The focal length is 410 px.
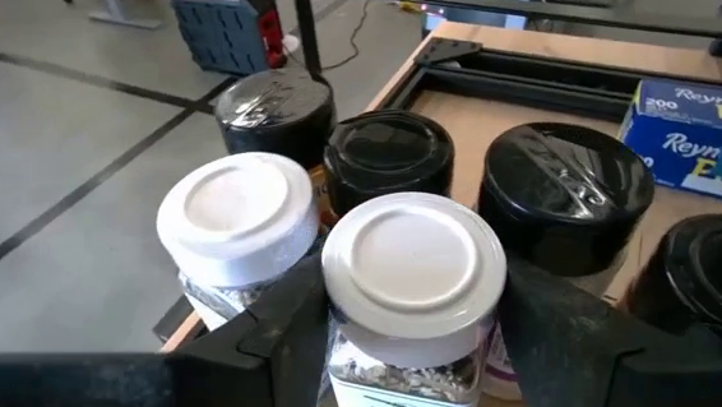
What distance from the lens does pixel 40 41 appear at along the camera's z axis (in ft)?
8.85

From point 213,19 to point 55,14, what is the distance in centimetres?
190.6

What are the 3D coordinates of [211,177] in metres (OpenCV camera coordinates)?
(-0.045, -0.008, 0.126)

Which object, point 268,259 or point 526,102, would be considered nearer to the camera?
point 268,259

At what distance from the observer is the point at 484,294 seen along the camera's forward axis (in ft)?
0.29

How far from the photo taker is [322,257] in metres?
0.10

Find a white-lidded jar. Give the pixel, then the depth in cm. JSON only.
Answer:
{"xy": [413, 290], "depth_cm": 9.1}

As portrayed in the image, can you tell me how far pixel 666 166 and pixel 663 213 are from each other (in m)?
0.04

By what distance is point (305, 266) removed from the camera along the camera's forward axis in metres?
0.10

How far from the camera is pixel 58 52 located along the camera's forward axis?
2.56 metres

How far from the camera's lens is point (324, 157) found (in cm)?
13.5

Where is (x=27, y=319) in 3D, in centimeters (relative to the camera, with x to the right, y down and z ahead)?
(-97.2, 33.8, 121.6)

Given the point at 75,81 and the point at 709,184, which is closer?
the point at 709,184

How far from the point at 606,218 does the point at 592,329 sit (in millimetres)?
44

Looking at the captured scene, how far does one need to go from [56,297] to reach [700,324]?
1.56m

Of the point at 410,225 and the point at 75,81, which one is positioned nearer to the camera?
the point at 410,225

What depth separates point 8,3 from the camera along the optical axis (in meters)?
3.31

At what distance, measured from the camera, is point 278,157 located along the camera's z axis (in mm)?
131
